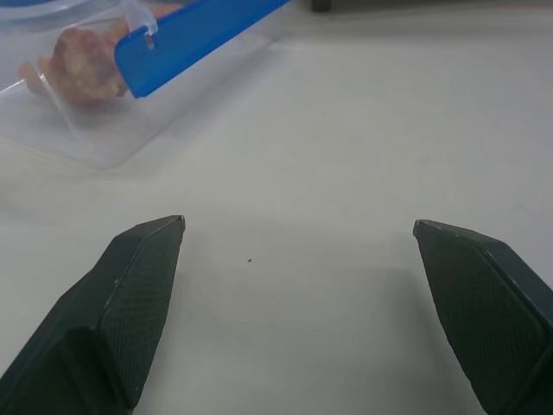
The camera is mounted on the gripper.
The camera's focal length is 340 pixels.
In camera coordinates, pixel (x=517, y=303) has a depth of 6.1 cm.
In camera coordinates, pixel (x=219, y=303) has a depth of 10.4 cm.
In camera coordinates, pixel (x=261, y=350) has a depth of 9.4 cm.
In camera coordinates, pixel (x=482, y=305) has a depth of 6.9 cm.
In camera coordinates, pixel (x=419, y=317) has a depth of 9.8 cm.
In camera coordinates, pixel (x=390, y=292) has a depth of 10.3 cm.
